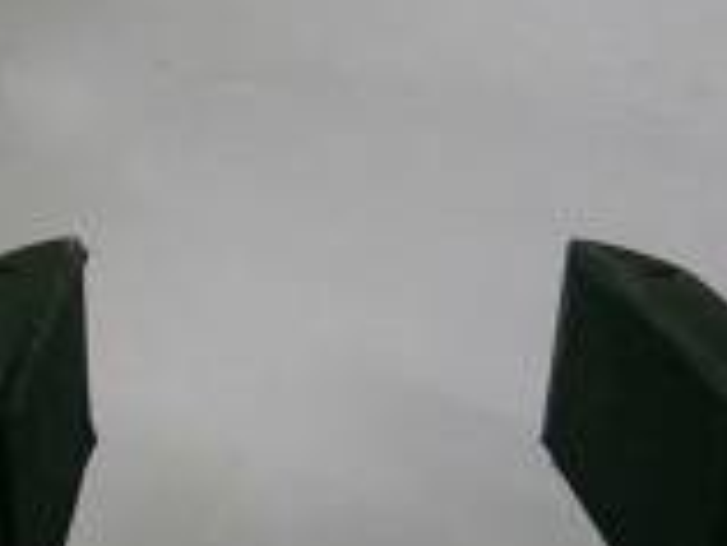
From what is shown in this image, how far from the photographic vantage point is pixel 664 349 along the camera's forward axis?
0.285 ft

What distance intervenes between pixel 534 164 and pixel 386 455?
0.077 m

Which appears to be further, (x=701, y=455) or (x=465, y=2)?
(x=465, y=2)

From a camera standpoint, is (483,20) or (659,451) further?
(483,20)

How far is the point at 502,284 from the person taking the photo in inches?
6.97

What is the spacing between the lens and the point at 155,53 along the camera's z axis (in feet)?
0.748

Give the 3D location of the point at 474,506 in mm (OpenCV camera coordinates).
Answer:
(15, 33, 144)

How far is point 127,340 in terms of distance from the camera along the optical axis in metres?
0.164

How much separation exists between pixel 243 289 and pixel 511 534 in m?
0.062

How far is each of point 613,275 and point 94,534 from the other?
3.20 inches

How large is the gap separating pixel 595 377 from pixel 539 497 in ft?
0.170

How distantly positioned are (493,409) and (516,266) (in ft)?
0.108

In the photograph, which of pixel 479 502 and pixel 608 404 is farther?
pixel 479 502

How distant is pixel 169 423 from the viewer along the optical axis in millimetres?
152

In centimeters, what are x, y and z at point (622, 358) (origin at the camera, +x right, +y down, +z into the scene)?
(2.3, 0.8, 9.4)

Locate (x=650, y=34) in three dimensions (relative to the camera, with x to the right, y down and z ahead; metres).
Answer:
(0.064, -0.054, 0.238)

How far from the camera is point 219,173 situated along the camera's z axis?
19.7 centimetres

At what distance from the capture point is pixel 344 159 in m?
0.201

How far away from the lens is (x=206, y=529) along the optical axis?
0.455 feet

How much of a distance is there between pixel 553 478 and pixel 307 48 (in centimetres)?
12.3

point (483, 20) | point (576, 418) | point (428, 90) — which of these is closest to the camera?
point (576, 418)

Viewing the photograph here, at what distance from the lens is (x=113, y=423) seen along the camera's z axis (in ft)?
0.495

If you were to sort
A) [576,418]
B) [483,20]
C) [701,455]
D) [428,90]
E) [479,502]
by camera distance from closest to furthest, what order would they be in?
[701,455] → [576,418] → [479,502] → [428,90] → [483,20]
